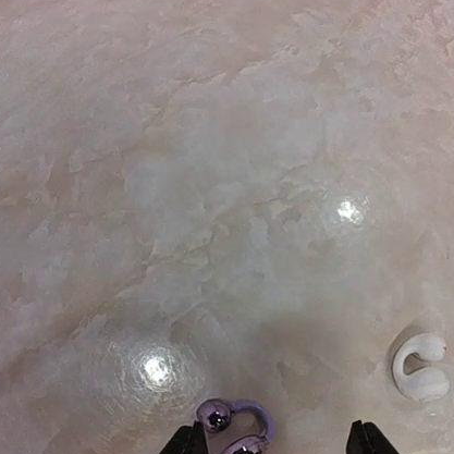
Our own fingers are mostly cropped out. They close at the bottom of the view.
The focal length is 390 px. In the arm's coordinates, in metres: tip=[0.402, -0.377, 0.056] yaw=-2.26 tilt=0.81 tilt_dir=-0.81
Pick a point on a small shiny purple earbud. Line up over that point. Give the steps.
Small shiny purple earbud: pixel (245, 452)
Where the gripper would land: (261, 425)
Offset right in the image ≈ -0.006 m
Offset up in the image ≈ -0.009 m
Image right, in the arm's axes = (cos(yaw), sin(yaw)) = (cos(-2.26), sin(-2.26)) = (-0.636, -0.772)
Image up, in the arm's axes = (-sin(yaw), cos(yaw)) = (0.772, -0.636)
Move = offset right · image right + offset up · image up = -0.006 · (-0.636, -0.772) + (-0.009) · (0.772, -0.636) = (-0.003, 0.010) m
Goal = tip + move = (0.402, -0.377) + (-0.003, 0.010) = (0.399, -0.367) m
Distance to move = √((-0.003)² + 0.010²) = 0.010 m
Lined up before moving (within 0.02 m)? 0.010 < 0.02, so yes
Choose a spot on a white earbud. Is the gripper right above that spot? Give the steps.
White earbud: pixel (427, 383)
Where the gripper would land: (261, 425)
Offset right in the image ≈ 0.063 m
Offset up in the image ≈ 0.012 m
Image right, in the arm's axes = (cos(yaw), sin(yaw)) = (cos(-2.26), sin(-2.26)) = (-0.636, -0.772)
Image up, in the arm's axes = (-sin(yaw), cos(yaw)) = (0.772, -0.636)
Move = offset right · image right + offset up · image up = 0.063 · (-0.636, -0.772) + 0.012 · (0.772, -0.636) = (-0.031, -0.056) m
Goal = tip + move = (0.402, -0.377) + (-0.031, -0.056) = (0.371, -0.433) m
Distance to move = √((-0.031)² + (-0.056)²) = 0.064 m
Lined up (within 0.02 m)? 0.064 ≥ 0.02, so no
